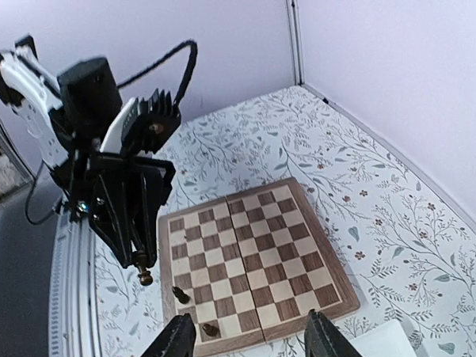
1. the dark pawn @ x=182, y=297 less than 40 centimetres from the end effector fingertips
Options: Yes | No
Yes
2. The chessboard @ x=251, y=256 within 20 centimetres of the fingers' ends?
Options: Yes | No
No
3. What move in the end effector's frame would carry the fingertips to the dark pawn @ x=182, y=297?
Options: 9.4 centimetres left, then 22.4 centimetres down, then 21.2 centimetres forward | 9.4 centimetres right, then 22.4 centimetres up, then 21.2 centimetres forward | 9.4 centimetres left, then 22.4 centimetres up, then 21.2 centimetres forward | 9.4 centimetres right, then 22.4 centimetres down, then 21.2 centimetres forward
9.4 centimetres left, then 22.4 centimetres down, then 21.2 centimetres forward
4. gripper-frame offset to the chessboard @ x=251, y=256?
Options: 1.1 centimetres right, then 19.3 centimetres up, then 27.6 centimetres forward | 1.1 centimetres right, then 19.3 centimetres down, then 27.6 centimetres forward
1.1 centimetres right, then 19.3 centimetres down, then 27.6 centimetres forward
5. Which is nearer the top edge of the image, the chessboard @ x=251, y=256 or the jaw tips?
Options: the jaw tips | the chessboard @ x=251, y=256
the chessboard @ x=251, y=256
